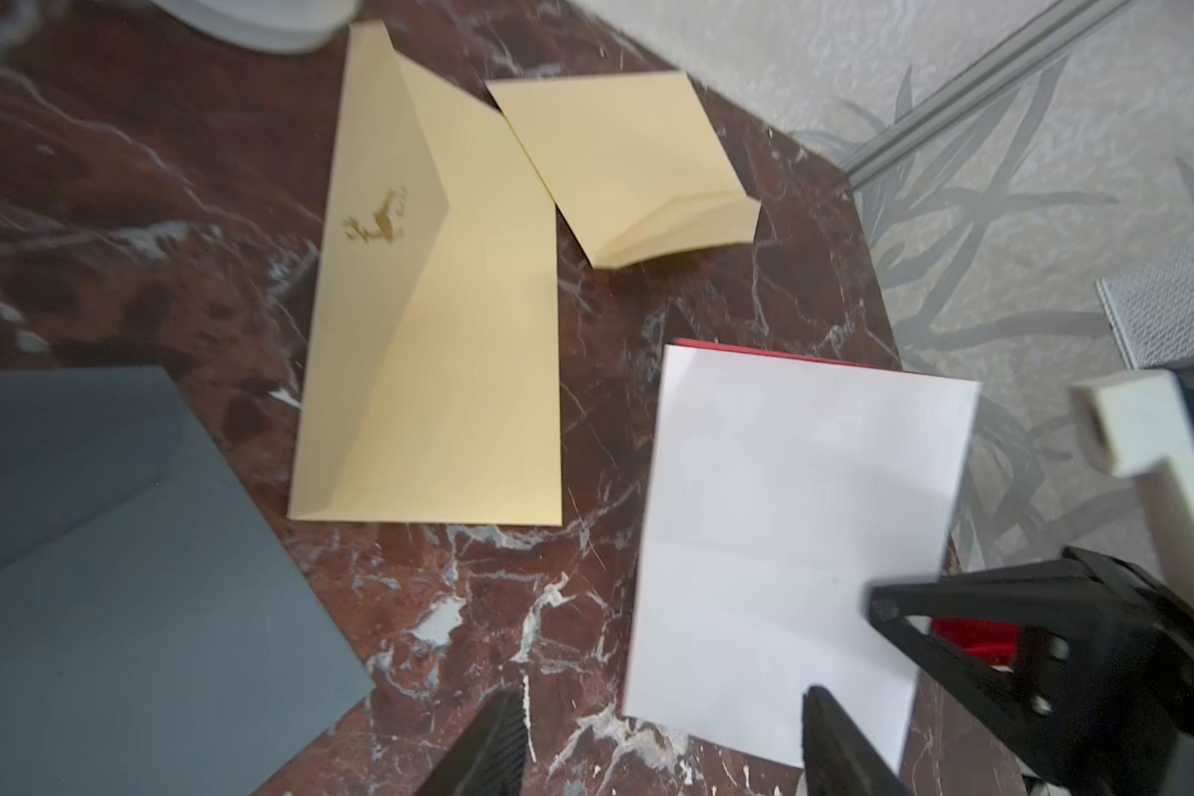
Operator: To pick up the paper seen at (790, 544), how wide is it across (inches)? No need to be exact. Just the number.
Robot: 4
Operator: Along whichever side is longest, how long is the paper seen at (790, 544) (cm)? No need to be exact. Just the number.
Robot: 17
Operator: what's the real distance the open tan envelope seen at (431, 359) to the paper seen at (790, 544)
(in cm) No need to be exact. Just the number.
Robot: 18
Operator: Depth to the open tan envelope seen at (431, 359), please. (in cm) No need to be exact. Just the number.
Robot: 23
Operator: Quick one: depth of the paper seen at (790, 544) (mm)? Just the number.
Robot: 217
